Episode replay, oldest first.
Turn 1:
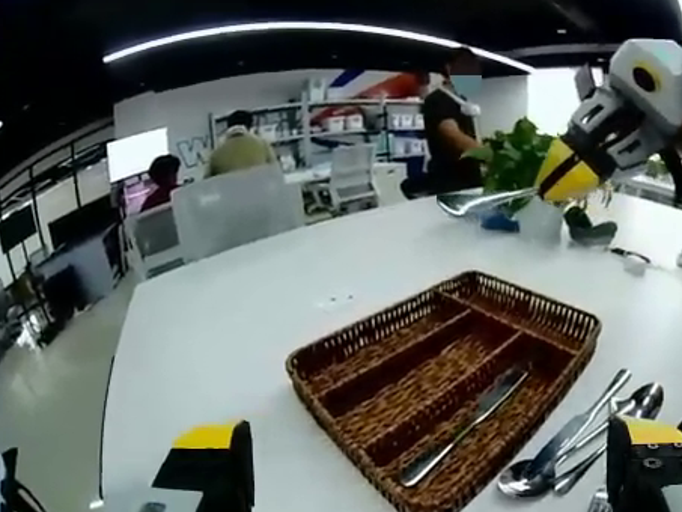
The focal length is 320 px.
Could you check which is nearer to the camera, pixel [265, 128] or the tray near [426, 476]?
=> tray near [426, 476]
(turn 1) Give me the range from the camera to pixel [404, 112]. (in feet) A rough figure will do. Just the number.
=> 15
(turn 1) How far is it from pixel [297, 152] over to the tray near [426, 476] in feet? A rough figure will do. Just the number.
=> 15
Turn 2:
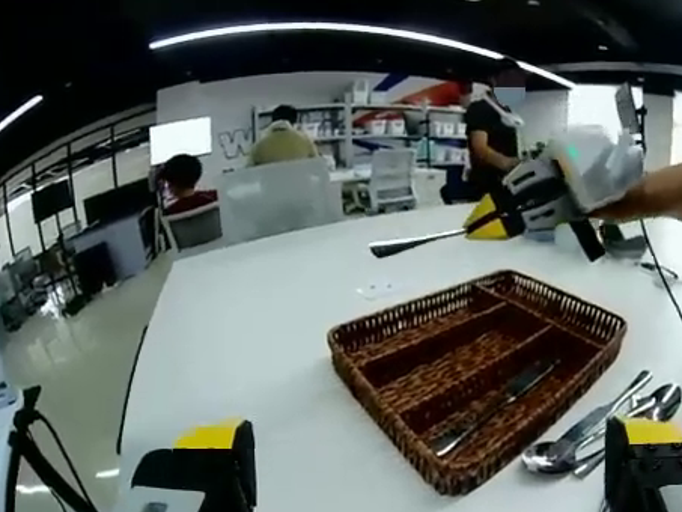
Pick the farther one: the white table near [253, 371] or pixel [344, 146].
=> pixel [344, 146]
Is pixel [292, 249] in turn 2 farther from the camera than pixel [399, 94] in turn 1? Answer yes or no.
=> No
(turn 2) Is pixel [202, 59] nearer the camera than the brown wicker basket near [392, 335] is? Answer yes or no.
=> No
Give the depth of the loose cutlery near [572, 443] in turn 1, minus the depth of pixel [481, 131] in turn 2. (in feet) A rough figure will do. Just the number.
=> -4
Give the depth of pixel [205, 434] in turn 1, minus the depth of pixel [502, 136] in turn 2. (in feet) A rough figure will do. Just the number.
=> -4
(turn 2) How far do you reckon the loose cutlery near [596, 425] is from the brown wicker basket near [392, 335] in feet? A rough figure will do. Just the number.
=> 1
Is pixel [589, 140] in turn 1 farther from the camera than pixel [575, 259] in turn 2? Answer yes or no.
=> No
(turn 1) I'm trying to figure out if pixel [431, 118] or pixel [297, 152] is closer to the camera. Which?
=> pixel [431, 118]
